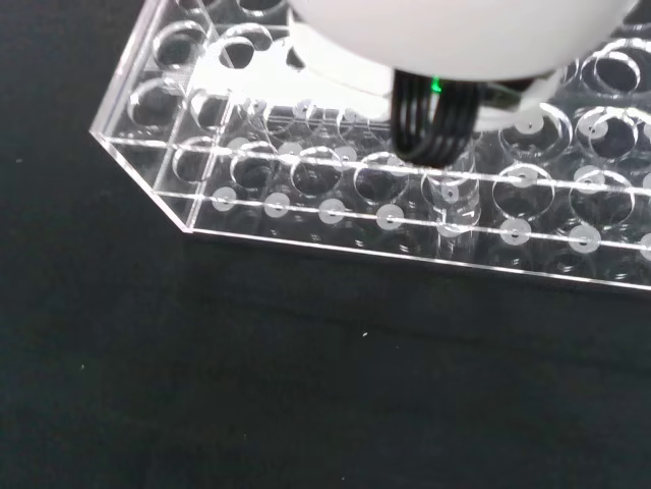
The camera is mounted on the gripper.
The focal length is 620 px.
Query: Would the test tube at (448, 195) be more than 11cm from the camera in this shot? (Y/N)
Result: Y.
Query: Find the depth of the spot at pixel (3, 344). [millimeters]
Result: 257mm.
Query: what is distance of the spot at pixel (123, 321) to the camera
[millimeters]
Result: 251mm.
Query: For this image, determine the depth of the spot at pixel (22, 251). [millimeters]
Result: 274mm.
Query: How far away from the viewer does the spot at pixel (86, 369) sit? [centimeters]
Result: 24.5cm.
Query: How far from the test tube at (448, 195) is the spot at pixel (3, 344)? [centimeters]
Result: 19.0cm.
